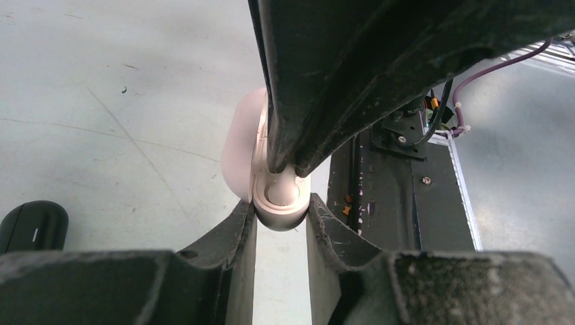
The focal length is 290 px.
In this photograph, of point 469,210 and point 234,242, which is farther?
point 469,210

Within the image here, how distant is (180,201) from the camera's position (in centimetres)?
26.4

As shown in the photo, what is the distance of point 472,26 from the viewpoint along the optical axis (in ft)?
0.141

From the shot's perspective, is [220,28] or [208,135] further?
[220,28]

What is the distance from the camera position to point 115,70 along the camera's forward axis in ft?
1.163

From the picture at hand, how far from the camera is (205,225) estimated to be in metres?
0.254

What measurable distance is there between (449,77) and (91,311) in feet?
0.219

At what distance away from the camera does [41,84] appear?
0.319 metres

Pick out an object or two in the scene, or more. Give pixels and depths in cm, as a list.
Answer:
- black pill-shaped plastic case [34, 227]: 20.5 cm
- round pale form [281, 195]: 11.9 cm

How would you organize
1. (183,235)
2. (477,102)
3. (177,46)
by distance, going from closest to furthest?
(183,235) → (177,46) → (477,102)

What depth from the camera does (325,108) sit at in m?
0.071

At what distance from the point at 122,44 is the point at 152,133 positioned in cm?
17.3

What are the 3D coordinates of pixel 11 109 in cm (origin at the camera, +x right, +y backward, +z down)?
(-28.1, -29.1, -5.4)

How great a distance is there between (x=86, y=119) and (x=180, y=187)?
133mm

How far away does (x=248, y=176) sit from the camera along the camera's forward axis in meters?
0.115

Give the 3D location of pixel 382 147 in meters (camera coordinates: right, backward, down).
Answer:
(0.109, -0.344, -0.019)

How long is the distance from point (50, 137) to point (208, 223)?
18.0 cm

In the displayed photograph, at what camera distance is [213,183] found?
11.12 inches
